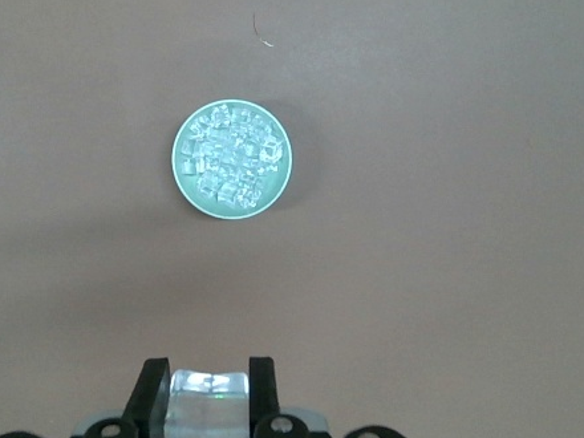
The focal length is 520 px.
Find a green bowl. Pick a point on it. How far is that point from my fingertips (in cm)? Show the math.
Where the fingertips would meet: at (208, 385), depth ≈ 16.4 cm
Green bowl: at (231, 153), depth ≈ 59.8 cm
Forward = object depth - fingertip depth = 59.8 - 16.4 = 43.4 cm
Right of the fingertips ≈ -0.1 cm
Down from the fingertips ≈ -11.2 cm
Total distance = √(forward² + right² + down²) = √(43.4² + (-0.1)² + (-11.2)²) = 44.8 cm
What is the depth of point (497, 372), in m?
0.666
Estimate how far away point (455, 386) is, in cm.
67.0
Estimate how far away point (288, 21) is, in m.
0.603
